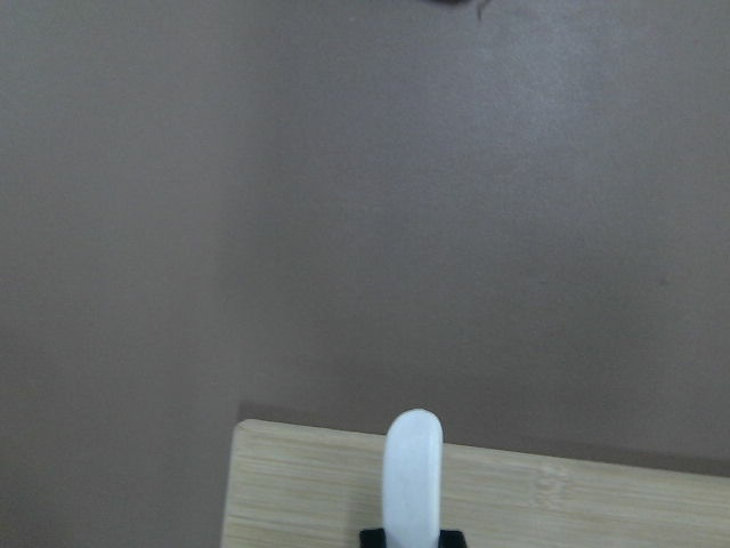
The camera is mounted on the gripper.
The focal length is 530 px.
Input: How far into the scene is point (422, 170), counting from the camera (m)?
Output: Around 0.268 m.
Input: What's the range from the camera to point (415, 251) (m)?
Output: That's 0.264 m.
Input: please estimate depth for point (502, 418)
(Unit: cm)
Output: That's 25.1 cm.
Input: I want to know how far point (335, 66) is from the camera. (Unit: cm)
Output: Roughly 27.9 cm.
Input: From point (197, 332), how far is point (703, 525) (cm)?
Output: Just about 24.6 cm.
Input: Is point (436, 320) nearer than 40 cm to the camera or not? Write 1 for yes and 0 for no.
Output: 1
